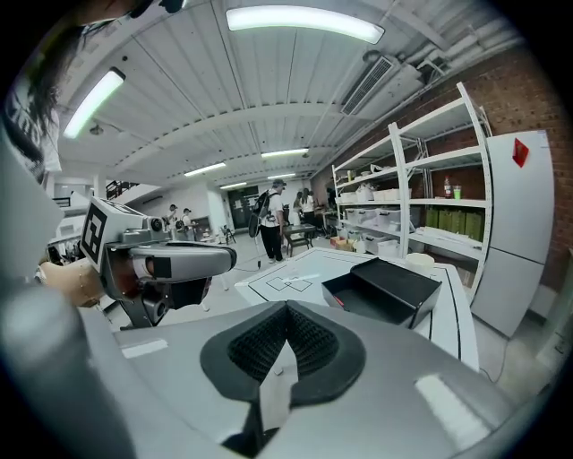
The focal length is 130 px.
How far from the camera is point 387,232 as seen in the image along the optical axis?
173.7 centimetres

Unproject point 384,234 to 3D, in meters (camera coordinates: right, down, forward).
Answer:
(1.769, 0.058, 2.120)

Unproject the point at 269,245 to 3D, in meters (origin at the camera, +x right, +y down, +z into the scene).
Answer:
(-0.346, 0.284, 2.720)

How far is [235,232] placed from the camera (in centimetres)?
565.7

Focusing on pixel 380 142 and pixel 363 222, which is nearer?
pixel 380 142

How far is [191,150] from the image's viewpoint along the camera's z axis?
2630 mm

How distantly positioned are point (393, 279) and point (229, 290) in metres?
2.134

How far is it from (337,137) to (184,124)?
3.796 meters

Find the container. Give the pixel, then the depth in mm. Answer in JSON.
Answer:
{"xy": [385, 290], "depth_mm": 299}

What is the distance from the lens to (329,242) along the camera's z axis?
3.626 m

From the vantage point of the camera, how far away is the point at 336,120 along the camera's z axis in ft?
8.110

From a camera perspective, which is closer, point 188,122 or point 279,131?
point 188,122

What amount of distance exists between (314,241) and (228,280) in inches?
100.95

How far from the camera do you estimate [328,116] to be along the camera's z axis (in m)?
2.333

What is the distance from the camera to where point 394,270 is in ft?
1.200

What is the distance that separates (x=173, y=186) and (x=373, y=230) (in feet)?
22.387

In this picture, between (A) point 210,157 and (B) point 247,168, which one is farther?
(B) point 247,168

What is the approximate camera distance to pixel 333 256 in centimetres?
74.7
